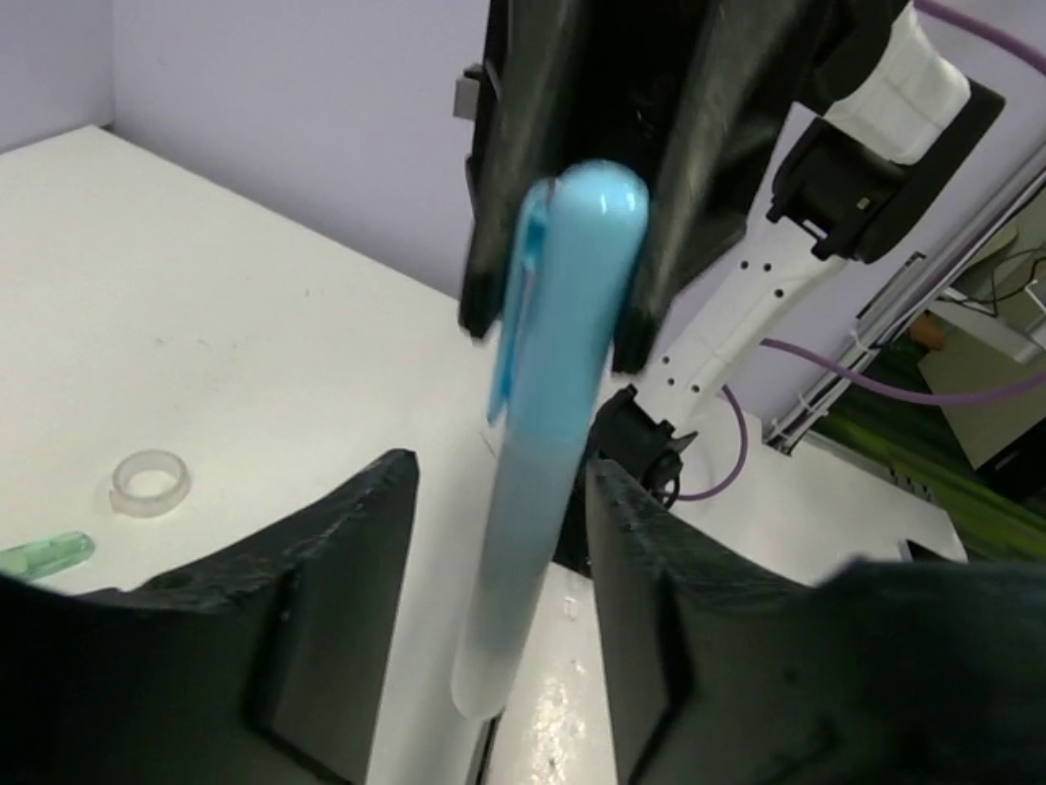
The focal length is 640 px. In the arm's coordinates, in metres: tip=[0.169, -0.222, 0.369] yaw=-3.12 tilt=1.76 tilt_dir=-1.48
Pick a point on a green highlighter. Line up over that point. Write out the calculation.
Green highlighter: at (38, 560)
Where the gripper would land: (496, 470)
Error right in the picture ≈ -0.208 m
Error up in the picture ≈ 0.152 m, after correcting for the viewing angle (in raw pixels, the point is below the landing spot)
Picture right, in the arm's axes = (cos(yaw), sin(yaw)) = (cos(-3.12), sin(-3.12)) = (-1.000, -0.022)
Picture up, in the arm's axes = (-sin(yaw), cos(yaw)) = (0.022, -1.000)
Move = error right × picture right + error up × picture up = -0.208 × (-1.000, -0.022) + 0.152 × (0.022, -1.000) = (0.211, -0.147) m
New position = tip + move = (0.169, -0.222) + (0.211, -0.147) = (0.380, -0.369) m
Length of the move = √(0.211² + (-0.147)²) = 0.257 m
Lined up before moving (within 0.02 m)? 0.257 ≥ 0.02, so no
